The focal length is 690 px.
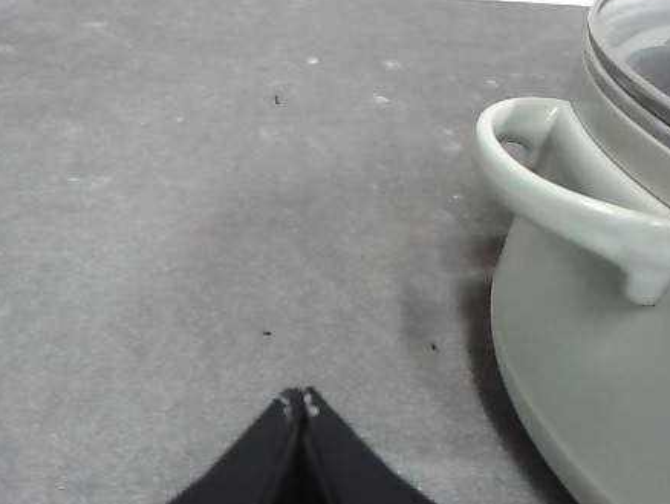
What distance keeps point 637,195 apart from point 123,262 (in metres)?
0.236

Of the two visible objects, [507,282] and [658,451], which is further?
[507,282]

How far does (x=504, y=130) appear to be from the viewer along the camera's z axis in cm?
21.7

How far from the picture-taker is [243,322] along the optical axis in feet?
1.008

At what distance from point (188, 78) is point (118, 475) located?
35.1 cm

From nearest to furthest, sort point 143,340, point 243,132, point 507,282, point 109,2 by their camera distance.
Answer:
point 507,282 → point 143,340 → point 243,132 → point 109,2

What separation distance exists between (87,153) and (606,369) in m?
0.323

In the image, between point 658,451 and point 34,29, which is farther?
point 34,29

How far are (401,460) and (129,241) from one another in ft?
0.585

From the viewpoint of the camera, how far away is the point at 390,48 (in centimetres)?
60.7

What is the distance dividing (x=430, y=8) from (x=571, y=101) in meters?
0.521

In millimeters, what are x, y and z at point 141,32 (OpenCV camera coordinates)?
(-163, -185, 585)

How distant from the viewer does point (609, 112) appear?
200 mm

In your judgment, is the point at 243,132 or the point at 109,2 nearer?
the point at 243,132

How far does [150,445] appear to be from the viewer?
9.81 inches

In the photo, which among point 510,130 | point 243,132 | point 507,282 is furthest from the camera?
point 243,132

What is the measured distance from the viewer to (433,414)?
0.276 meters

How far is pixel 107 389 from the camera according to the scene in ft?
0.879

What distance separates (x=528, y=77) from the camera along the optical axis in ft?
1.903

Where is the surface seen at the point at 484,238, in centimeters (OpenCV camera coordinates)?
(8.0, -0.7, 38.1)

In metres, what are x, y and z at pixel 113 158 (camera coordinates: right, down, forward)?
(-0.133, -0.056, 0.413)

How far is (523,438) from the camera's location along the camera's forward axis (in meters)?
0.270

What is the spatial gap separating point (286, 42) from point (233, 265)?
320 millimetres
